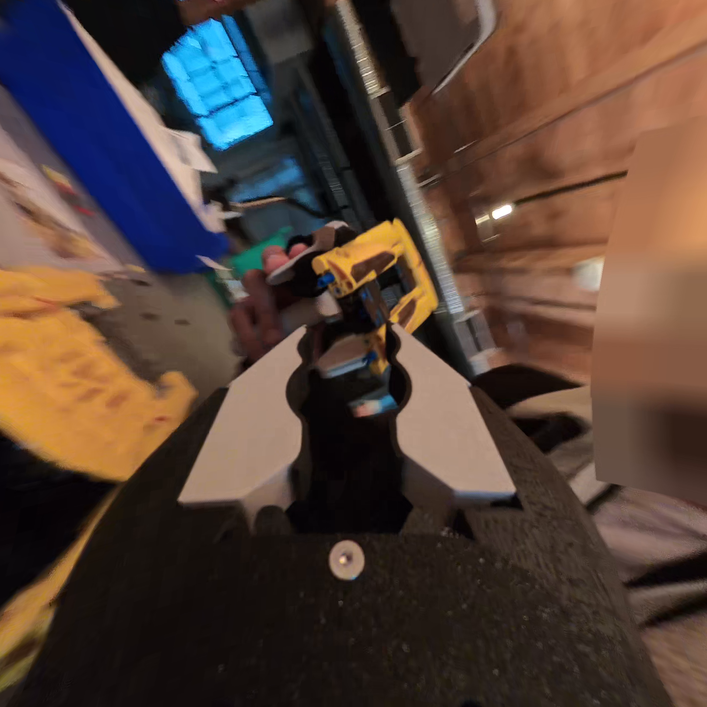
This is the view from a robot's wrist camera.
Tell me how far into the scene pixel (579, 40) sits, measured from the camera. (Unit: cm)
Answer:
202.3
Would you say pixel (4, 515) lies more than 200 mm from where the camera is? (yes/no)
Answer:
no
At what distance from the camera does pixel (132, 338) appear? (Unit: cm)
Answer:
20.2
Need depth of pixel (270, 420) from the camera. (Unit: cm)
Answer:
8.1
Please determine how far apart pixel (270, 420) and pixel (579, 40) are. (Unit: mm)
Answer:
3293
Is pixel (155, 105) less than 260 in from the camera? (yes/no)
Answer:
yes
